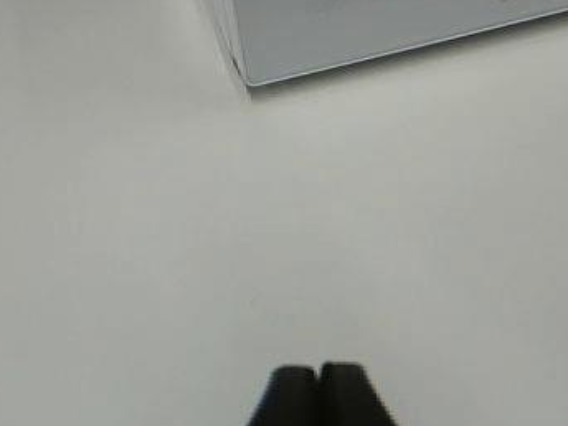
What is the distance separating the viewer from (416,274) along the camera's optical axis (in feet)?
1.41

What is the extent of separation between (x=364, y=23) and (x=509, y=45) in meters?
0.11

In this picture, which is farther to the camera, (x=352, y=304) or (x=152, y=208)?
(x=152, y=208)

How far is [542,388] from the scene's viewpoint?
382mm

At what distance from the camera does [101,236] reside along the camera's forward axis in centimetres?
46.6

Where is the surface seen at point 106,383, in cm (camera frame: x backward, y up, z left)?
(-40.7, -8.4, 8.7)

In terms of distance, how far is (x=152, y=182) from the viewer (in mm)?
488

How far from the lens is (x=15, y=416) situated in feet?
1.31

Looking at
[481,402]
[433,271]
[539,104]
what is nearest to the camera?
[481,402]

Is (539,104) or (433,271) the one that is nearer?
(433,271)

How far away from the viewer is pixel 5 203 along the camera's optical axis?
0.49m

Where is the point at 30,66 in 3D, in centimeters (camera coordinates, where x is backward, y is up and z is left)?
(-56.4, 10.0, 17.2)

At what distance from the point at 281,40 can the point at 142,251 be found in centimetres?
15.1

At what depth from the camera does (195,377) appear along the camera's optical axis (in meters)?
0.40

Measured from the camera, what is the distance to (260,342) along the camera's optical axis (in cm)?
41.3

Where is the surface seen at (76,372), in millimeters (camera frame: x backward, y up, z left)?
(-412, -79, 103)

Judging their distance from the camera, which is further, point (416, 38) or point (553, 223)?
point (416, 38)

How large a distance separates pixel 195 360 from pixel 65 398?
2.55 inches

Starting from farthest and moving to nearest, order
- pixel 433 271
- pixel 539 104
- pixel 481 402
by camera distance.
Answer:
pixel 539 104 > pixel 433 271 > pixel 481 402

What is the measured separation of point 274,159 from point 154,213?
0.08m

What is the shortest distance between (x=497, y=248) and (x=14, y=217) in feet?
0.91

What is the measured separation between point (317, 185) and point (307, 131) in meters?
0.04

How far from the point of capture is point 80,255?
1.505 feet
